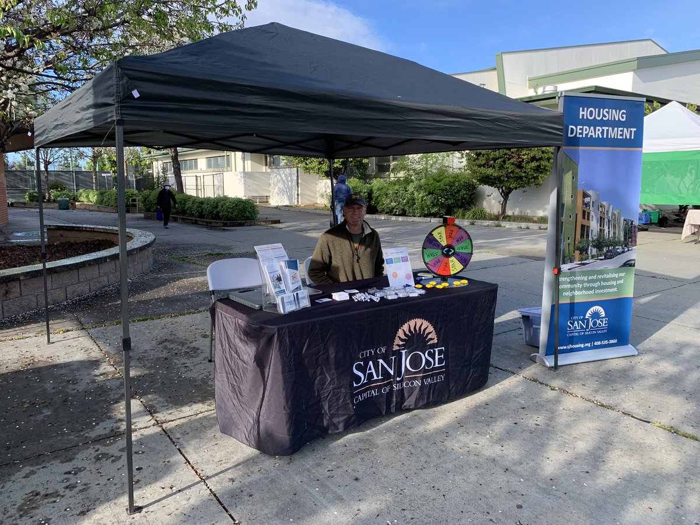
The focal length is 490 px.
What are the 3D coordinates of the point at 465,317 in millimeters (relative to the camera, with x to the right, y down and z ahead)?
(855, 403, 3645)

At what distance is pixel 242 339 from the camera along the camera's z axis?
2.98 meters

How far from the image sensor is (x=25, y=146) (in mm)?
6410

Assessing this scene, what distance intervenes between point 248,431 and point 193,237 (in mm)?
11853

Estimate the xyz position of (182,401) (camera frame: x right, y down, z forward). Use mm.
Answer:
(-1248, 1036, 3672)

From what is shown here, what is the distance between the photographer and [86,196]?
107 ft

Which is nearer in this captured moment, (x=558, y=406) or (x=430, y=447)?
(x=430, y=447)

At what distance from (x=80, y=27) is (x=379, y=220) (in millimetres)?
14276

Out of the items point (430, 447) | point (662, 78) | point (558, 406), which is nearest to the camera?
point (430, 447)

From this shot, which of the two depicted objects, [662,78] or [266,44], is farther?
[662,78]

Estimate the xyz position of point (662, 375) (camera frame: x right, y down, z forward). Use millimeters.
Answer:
(2681, 972, 4227)

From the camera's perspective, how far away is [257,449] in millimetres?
3002

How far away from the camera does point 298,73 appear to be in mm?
3193

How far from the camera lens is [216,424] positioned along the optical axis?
336cm

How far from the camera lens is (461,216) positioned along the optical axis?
18531mm

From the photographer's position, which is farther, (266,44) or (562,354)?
(562,354)

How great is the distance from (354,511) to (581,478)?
51.6 inches

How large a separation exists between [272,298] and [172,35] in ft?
23.4

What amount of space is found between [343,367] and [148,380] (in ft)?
6.18

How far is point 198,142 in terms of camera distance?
213 inches

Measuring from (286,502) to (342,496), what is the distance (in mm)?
292

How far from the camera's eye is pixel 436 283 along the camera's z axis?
12.4 feet

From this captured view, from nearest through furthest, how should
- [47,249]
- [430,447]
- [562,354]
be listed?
1. [430,447]
2. [562,354]
3. [47,249]
